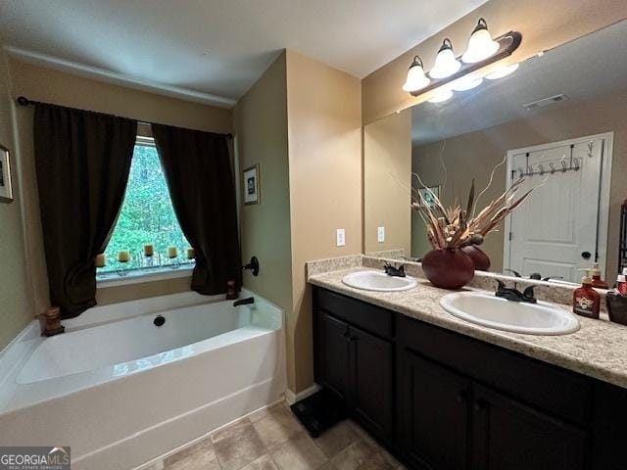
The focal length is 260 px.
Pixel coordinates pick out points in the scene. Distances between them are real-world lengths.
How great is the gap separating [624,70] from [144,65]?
258 cm

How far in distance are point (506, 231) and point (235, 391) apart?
6.11 feet

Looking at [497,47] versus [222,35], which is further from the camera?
[222,35]

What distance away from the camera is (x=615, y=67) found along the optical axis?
3.46ft

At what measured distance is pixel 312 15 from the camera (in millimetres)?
1367

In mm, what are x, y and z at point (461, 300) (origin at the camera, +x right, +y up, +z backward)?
(752, -330, -1307)

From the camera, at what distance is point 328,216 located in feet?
6.15

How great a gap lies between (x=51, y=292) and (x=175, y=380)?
121 centimetres

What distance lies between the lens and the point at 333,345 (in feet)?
5.52

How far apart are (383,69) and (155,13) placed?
141 centimetres

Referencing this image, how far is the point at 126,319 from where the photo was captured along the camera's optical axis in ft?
6.74

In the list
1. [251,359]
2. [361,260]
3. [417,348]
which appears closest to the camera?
[417,348]

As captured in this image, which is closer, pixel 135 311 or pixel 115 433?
pixel 115 433

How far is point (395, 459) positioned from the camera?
1.36 metres

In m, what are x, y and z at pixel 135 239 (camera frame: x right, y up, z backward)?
(-1.52, -0.04, -2.21)

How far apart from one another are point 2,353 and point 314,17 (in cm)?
240

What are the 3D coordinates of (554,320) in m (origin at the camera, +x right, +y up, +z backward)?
(0.95, -0.34, -1.02)

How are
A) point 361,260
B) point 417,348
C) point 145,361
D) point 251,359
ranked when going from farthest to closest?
point 361,260, point 251,359, point 145,361, point 417,348

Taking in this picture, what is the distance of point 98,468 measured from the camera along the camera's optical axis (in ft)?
4.14

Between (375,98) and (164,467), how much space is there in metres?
2.61

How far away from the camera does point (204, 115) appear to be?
2377 mm

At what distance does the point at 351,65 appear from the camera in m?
1.82

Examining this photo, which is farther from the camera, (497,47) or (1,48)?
(1,48)
